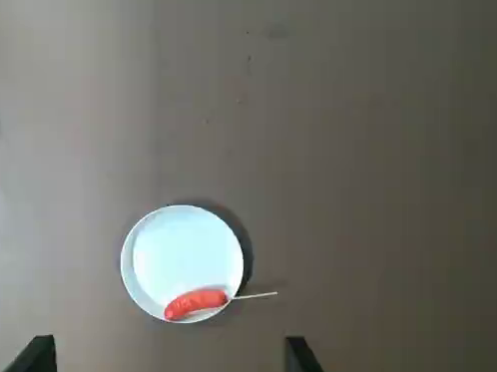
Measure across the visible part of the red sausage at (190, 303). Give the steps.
True size: about 9.4 cm
Edge pixels: (165, 311), (224, 293)
Apparent size = sqrt((224 - 165)^2 + (311 - 293)^2) = 62 px
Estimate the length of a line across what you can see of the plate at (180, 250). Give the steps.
True size: about 18.4 cm
Edge pixels: (122, 279), (238, 240)
Apparent size = sqrt((238 - 122)^2 + (279 - 240)^2) = 122 px
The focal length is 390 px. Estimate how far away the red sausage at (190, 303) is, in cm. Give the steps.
Depth = focal length * true size / apparent size = 390 * 9.4 / 62 = 59.1 cm
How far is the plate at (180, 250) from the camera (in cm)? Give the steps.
Depth = focal length * true size / apparent size = 390 * 18.4 / 122 = 58.8 cm
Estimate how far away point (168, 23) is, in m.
0.544
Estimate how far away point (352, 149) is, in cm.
56.0
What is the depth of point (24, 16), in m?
0.549
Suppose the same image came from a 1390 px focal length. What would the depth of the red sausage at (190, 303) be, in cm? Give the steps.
Depth = focal length * true size / apparent size = 1390 * 9.4 / 62 = 210.7 cm
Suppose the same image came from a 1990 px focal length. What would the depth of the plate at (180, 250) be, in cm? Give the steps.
Depth = focal length * true size / apparent size = 1990 * 18.4 / 122 = 300.1 cm
